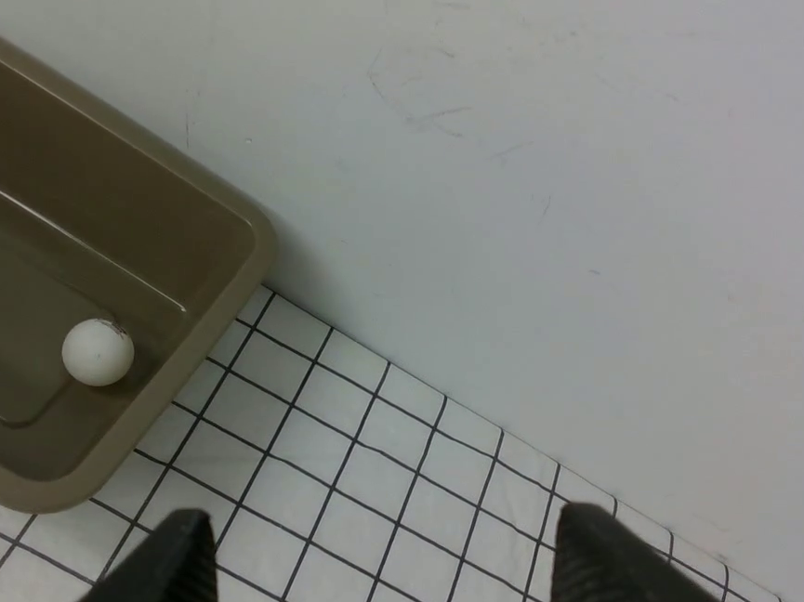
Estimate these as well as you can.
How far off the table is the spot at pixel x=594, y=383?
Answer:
8.6 cm.
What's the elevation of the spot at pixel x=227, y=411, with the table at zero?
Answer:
0.0 cm.
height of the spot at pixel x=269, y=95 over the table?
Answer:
14.8 cm.
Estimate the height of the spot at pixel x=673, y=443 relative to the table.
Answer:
7.7 cm.
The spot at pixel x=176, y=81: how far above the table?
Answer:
12.0 cm.
